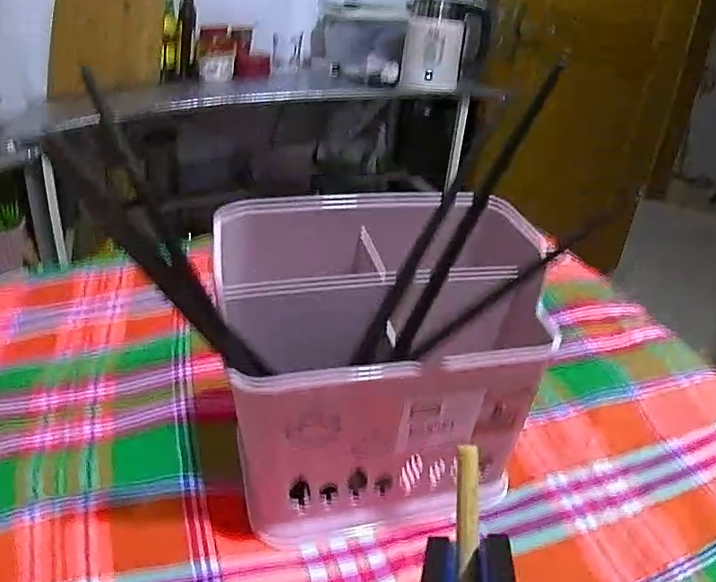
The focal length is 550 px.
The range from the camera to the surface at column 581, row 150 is 1.70 m.
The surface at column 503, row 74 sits 1.44 m from the camera.
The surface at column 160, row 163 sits 1.45 m from the camera.
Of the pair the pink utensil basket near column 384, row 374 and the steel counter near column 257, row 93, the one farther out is the steel counter.
